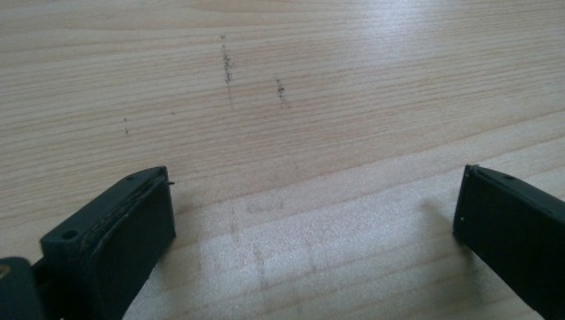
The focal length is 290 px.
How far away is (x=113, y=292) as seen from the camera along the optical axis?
0.198 feet

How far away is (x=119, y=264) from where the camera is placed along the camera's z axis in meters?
0.061

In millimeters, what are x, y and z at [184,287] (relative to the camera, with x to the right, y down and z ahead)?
(-30, 39, 88)

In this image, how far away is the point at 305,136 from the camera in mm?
110

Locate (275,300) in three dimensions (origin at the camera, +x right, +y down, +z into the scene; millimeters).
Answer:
(-2, 42, 86)

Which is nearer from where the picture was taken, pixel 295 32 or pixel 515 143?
pixel 515 143

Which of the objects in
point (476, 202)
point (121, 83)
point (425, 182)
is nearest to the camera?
point (476, 202)

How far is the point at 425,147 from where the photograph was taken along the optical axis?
10.8 centimetres

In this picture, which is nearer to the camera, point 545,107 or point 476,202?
point 476,202

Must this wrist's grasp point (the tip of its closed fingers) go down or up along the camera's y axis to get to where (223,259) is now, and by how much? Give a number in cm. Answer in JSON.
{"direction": "down", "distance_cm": 2.5}

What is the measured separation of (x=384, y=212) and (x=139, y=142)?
0.307ft

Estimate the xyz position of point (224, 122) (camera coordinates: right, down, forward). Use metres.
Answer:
(-0.022, -0.015, 0.114)

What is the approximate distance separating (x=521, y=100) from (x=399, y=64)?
5.1 centimetres

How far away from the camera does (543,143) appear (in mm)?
108

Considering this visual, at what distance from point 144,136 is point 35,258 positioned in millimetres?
52

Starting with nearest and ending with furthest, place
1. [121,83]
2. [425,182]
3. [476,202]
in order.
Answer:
[476,202] < [425,182] < [121,83]

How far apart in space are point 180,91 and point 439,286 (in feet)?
0.385

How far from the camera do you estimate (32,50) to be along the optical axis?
13.1cm

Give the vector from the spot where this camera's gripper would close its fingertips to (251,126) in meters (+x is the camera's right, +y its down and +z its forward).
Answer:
(-0.022, -0.020, 0.000)

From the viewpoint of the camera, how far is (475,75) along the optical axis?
0.123 metres

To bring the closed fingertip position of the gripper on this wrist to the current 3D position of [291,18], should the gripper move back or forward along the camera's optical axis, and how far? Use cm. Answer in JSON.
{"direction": "forward", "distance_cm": 2.7}

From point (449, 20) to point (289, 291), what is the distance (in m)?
0.142

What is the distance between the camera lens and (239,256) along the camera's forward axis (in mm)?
92

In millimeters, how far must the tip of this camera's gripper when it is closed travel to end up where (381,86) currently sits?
50

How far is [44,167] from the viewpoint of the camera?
106 millimetres

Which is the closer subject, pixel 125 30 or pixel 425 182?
pixel 425 182
